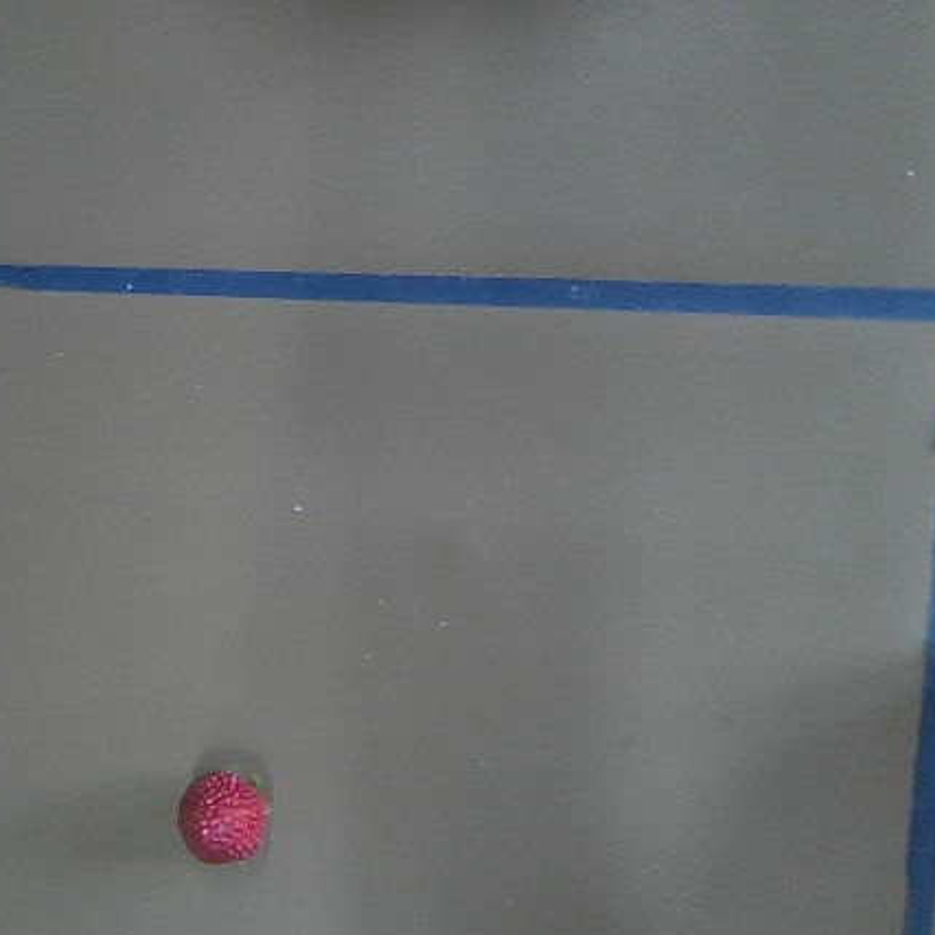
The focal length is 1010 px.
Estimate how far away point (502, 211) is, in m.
0.353
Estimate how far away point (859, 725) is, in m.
0.325
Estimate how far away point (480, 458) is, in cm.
35.5
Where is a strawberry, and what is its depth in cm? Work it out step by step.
Pixel: (222, 804)
Endpoints: (178, 817), (268, 817)
Apparent size = 268 - 178 = 90 px
True size ≈ 3.2 cm
Distance = focal length × true size / apparent size = 1010 × 3.2 / 90 = 35.9 cm
